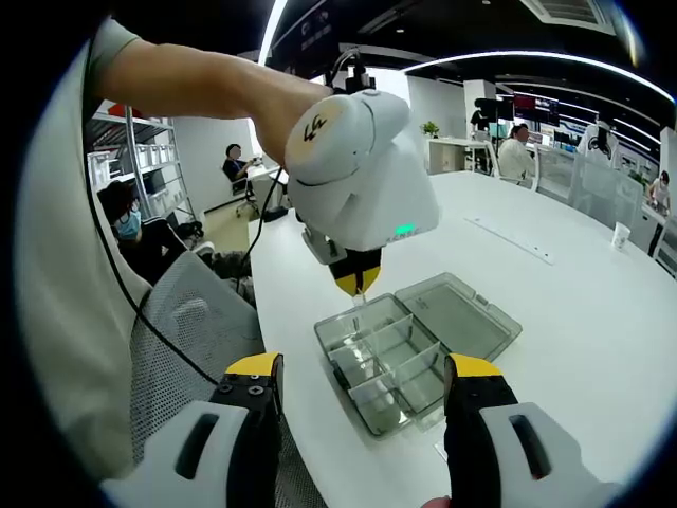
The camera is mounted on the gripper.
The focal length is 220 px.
In this image, the depth of the spot at pixel x=495, y=341 is roughly 24 centimeters.
In this image, the depth of the spot at pixel x=389, y=383 is roughly 22 centimeters.
In this image, the depth of the spot at pixel x=276, y=104 is roughly 14 centimeters.
In this image, the depth of the spot at pixel x=515, y=107 is roughly 175 centimeters.
In this image, the depth of the spot at pixel x=174, y=320 is roughly 20 centimeters.
In this image, the depth of the spot at pixel x=208, y=234 is roughly 296 centimeters.
The camera sees the spot at pixel x=428, y=142 at a depth of 342 centimeters.
